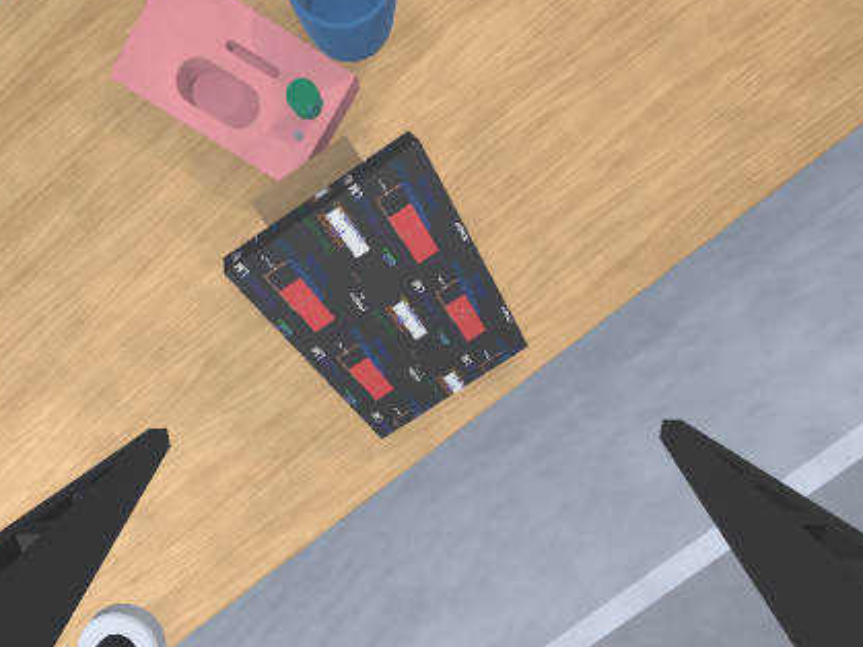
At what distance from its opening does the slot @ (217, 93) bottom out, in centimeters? 3.9 centimeters
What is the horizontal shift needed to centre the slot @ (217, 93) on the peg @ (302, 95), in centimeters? 8.3 centimeters
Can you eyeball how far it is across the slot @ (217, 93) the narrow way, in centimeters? 4.3 centimeters
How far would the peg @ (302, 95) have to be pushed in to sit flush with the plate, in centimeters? 2.7 centimeters
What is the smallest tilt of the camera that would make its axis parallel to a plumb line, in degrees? 7 deg
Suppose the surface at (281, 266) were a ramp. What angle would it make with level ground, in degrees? 33 deg
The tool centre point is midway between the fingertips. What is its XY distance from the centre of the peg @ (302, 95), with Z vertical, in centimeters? 20.5 centimeters
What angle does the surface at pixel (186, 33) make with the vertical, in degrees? 90 deg
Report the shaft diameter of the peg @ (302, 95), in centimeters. 2.9 centimeters
